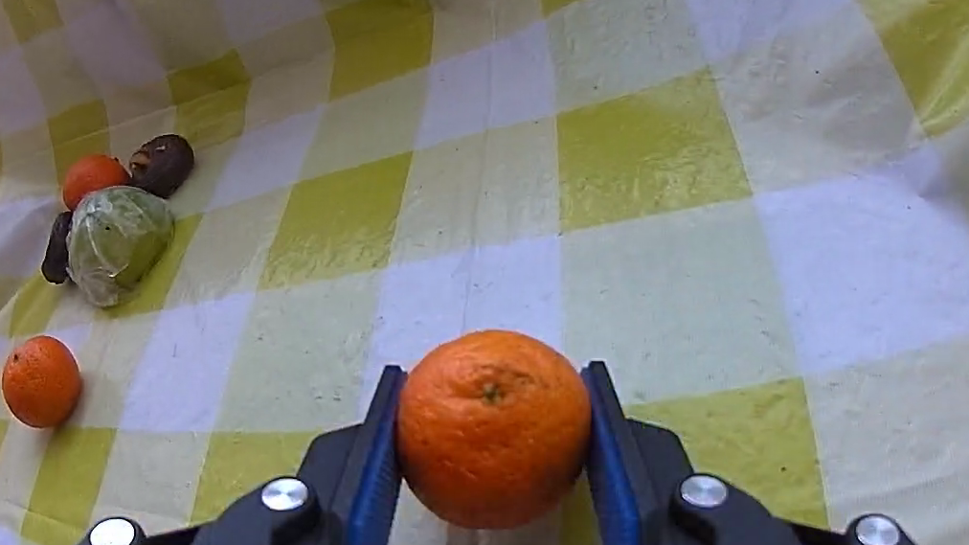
- need width of the orange at (491, 409)
Reply in plain English.
- roughly 35mm
- If you stretched a string from the plastic-wrapped green cabbage at (124, 227) straight to the orange at (491, 409), how long would it be? Reply in plain English.
- About 223mm, straight-line.
- Identify whichever of the plastic-wrapped green cabbage and the orange at (491, 409) lies farther from the camera. Reply in plain English.
- The plastic-wrapped green cabbage is the more distant one.
